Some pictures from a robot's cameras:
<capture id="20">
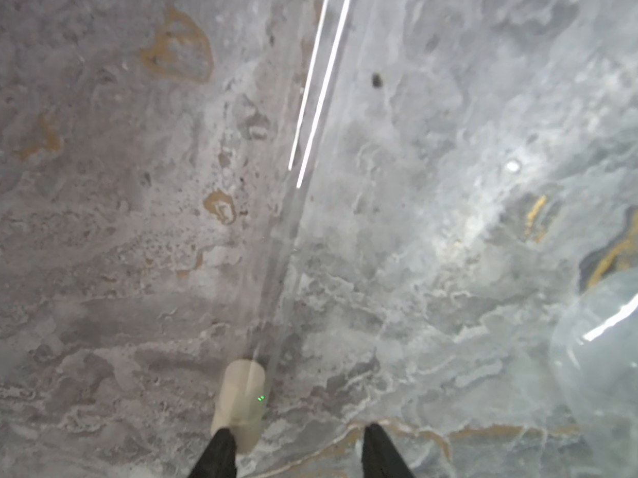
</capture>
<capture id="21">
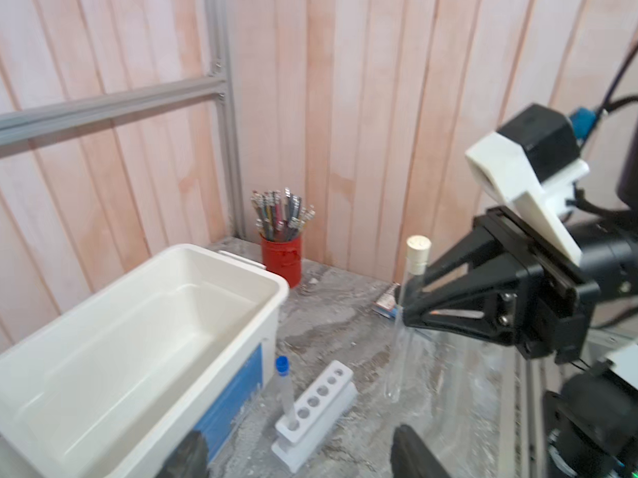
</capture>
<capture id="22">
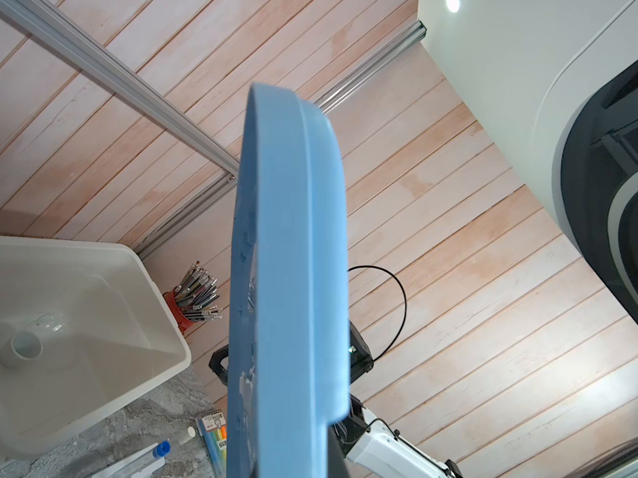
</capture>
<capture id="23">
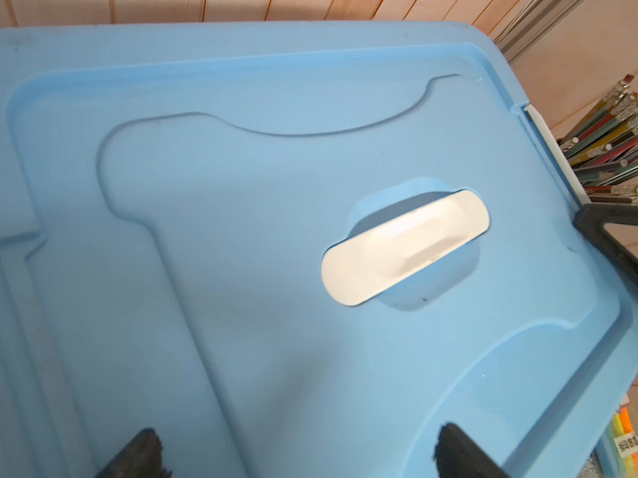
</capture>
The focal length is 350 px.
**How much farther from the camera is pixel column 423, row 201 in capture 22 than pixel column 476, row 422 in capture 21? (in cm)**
38.9

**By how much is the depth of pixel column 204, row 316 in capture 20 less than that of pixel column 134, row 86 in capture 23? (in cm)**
2.7

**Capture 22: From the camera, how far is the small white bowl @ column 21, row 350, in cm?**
48.4

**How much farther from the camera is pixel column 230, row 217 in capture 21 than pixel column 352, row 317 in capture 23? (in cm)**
83.0

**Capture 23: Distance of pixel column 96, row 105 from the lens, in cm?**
11.7

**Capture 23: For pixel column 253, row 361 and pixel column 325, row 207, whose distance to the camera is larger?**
pixel column 325, row 207

